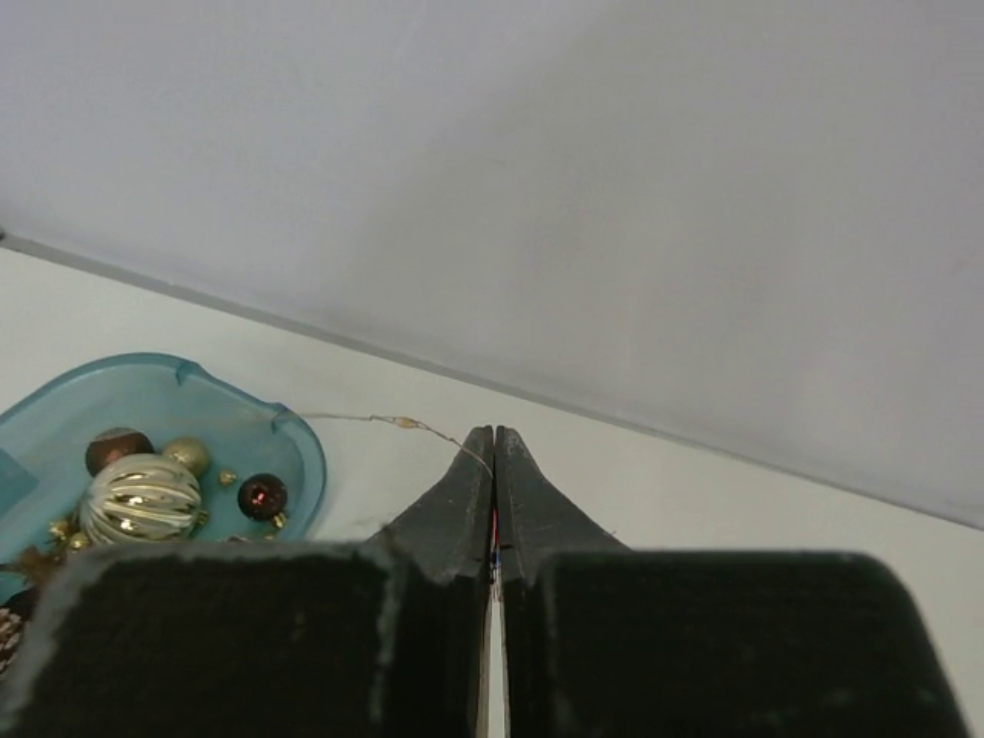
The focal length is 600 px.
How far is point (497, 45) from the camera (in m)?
0.381
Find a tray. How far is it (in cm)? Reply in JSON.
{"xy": [162, 395], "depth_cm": 48.6}
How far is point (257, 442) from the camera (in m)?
0.472
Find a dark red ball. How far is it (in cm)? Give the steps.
Location: (262, 492)
Edge pixels: (262, 474), (262, 520)
Apparent size = 520 − 474 = 46 px
Physical size ≈ 3.5 cm
Depth = focal length × physical size / apparent size = 600 × 3.5 / 46 = 45.7 cm
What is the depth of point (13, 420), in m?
0.438
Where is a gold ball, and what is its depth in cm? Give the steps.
Location: (189, 452)
Edge pixels: (171, 441), (208, 465)
Apparent size = √((208 − 171)² + (465 − 441)²) = 44 px
Physical size ≈ 3.4 cm
Depth = focal length × physical size / apparent size = 600 × 3.4 / 44 = 46.4 cm
